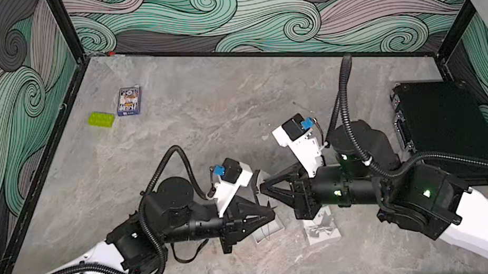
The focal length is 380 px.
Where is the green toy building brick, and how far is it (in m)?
(95, 119), 1.054 m
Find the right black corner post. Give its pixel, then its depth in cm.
(454, 32), 118.8 cm
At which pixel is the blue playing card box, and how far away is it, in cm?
(129, 97), 110.5 cm
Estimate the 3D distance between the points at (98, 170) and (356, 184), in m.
0.686
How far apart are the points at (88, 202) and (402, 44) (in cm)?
104.2
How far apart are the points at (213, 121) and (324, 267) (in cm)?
46.2
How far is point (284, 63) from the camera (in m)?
1.222
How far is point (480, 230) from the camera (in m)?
0.445
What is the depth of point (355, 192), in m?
0.537
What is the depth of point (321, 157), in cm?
60.9
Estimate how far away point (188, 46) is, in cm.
125.0
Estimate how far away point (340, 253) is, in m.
0.845
